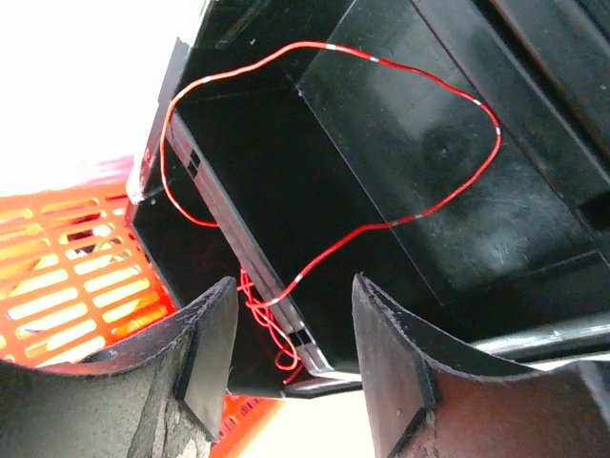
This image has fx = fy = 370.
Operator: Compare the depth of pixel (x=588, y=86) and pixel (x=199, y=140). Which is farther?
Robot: Pixel (x=199, y=140).
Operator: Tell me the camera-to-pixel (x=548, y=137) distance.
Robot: About 6.9 cm.
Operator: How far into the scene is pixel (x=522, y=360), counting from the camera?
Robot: About 13.4 cm.
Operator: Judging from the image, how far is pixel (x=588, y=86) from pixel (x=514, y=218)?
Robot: About 9.9 cm.
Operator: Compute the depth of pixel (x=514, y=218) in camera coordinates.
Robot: About 15.4 cm.
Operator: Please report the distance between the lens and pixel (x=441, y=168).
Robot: About 16.7 cm.
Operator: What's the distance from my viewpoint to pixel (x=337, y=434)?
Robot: About 31.8 cm.
